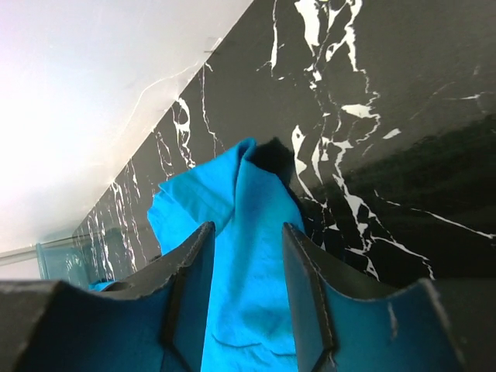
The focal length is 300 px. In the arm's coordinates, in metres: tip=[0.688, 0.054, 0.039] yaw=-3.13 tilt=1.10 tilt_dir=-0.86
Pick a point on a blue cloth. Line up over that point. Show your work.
Blue cloth: pixel (226, 191)
Where the gripper would land: (270, 224)
Offset right in the image ≈ -0.027 m
Offset up in the image ≈ 0.015 m
Image right, in the arm's axes = (cos(yaw), sin(yaw)) = (cos(-3.13), sin(-3.13)) = (-1.000, -0.012)
Image up, in the arm's axes = (-sin(yaw), cos(yaw)) = (0.012, -1.000)
Move = offset right · image right + offset up · image up = -0.027 · (-1.000, -0.012) + 0.015 · (0.012, -1.000) = (0.027, -0.015) m
Goal = tip + move = (0.688, 0.054) + (0.027, -0.015) = (0.715, 0.039) m
Distance to move = √(0.027² + (-0.015)²) = 0.031 m
Lined up before moving (within 0.02 m)? 0.031 ≥ 0.02, so no
